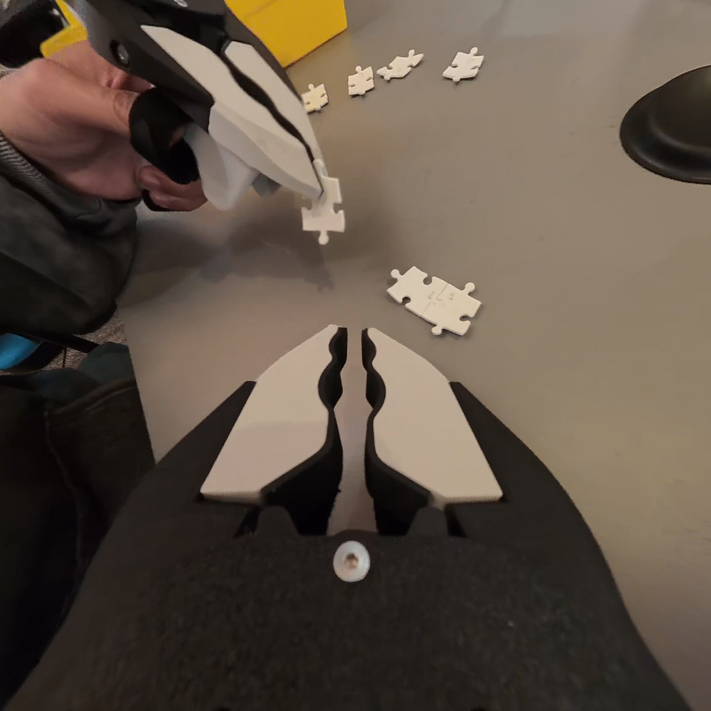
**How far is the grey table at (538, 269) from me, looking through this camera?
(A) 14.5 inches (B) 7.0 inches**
B

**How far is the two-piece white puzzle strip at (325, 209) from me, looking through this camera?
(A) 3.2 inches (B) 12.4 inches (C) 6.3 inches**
C

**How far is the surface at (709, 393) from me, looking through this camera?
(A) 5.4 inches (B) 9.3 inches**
A

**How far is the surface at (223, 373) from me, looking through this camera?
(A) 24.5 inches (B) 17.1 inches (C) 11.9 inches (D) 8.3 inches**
D

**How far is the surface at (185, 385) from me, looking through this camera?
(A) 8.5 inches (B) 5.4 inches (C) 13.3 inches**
A

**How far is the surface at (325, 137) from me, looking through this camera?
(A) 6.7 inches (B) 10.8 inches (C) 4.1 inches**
B

